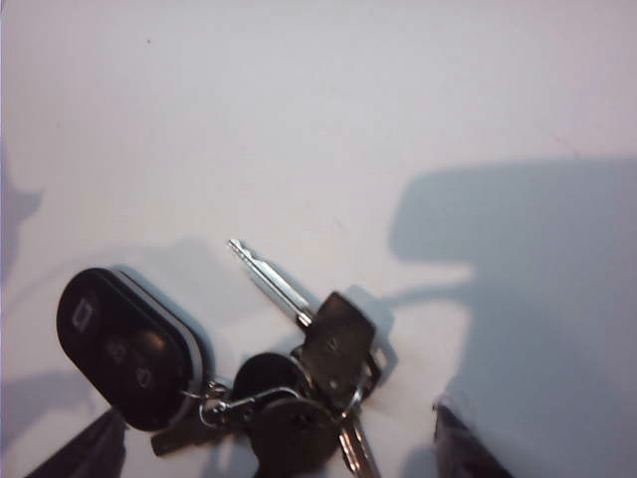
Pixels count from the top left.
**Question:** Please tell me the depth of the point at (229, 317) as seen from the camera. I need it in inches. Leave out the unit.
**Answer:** 5.9

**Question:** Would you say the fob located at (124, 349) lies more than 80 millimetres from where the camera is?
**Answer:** yes

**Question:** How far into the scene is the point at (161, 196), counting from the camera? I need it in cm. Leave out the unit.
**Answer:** 17.0

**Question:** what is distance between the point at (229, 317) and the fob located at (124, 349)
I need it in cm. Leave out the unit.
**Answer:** 3.6

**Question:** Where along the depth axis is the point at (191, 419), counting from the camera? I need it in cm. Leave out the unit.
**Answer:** 14.3

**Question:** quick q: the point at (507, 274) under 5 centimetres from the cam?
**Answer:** no

